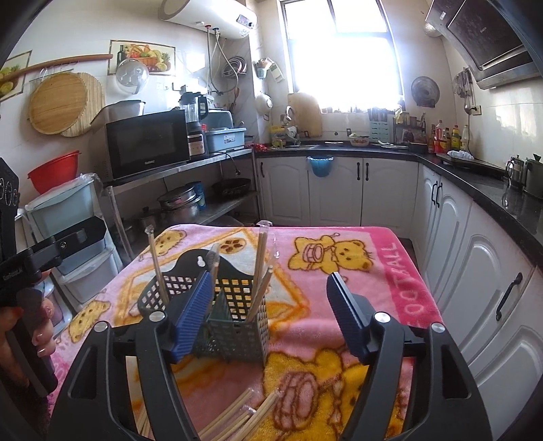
<question>Would you say the point at column 350, row 163 lies more than 3.2 m from where the camera is? Reply YES or NO.</question>
<answer>NO</answer>
<question>Depth check: is the point at column 271, row 111 in front of the point at column 109, row 311 from the camera's point of view? Reply YES or NO.</question>
<answer>NO</answer>
<question>What is the depth value of the point at column 391, row 218? [m] Just the number.</question>
<answer>1.34</answer>
<question>How far does the point at column 236, row 159 lie from the point of view of this shot? [m] Just the number.</question>
<answer>1.70</answer>
<question>The point at column 104, row 125 is how far from the camera? [m] Just the number.</question>
<answer>0.62</answer>
<question>depth from camera for the point at column 301, row 92
[m] Just the number.</question>
<answer>1.74</answer>
<question>Report the point-to-point distance between the point at column 271, row 111 and the point at column 104, row 125. [m] Just the number.</question>
<answer>1.66</answer>
